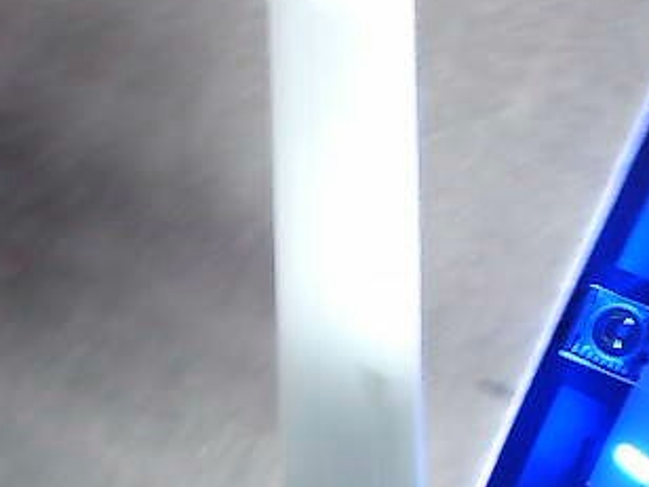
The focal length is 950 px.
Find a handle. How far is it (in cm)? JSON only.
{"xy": [344, 258], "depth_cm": 11.3}
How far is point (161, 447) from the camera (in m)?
0.273
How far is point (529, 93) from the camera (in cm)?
27.2
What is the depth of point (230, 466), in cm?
27.3
